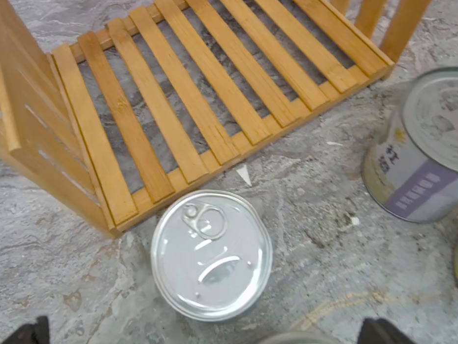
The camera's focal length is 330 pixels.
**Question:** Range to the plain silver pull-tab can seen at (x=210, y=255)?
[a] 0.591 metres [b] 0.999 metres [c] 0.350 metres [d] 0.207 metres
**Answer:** d

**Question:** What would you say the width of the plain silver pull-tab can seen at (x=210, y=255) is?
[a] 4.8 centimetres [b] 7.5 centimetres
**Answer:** b

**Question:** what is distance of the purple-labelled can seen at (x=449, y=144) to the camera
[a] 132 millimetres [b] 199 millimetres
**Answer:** b

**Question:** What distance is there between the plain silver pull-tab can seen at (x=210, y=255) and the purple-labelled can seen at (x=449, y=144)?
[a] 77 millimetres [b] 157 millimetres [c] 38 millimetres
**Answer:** b

